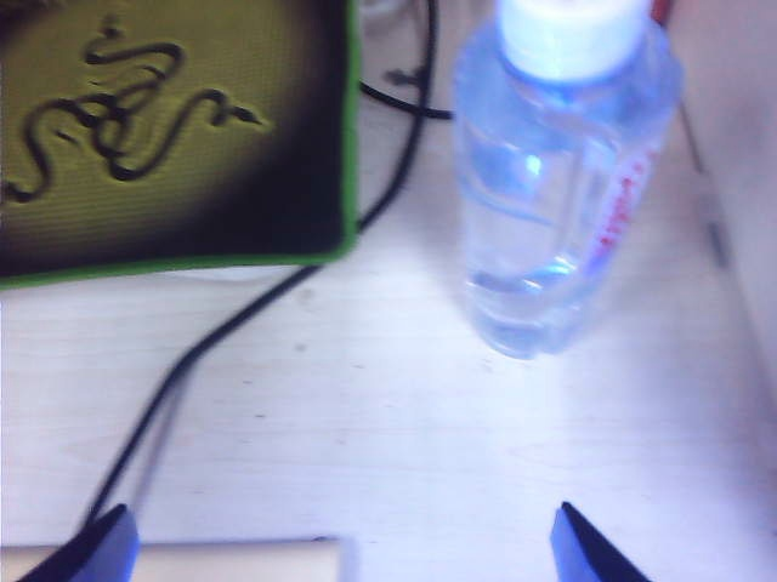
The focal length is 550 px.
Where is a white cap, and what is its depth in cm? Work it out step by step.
Location: (571, 29)
Edges: (502, 41), (640, 41)
Apparent size = 640 - 502 = 138 px
Physical size ≈ 3.0 cm
Distance = focal length * physical size / apparent size = 550 * 3.0 / 138 = 12.0 cm
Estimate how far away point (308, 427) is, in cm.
26.5
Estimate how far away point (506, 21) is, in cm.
12.1
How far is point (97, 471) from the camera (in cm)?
27.1
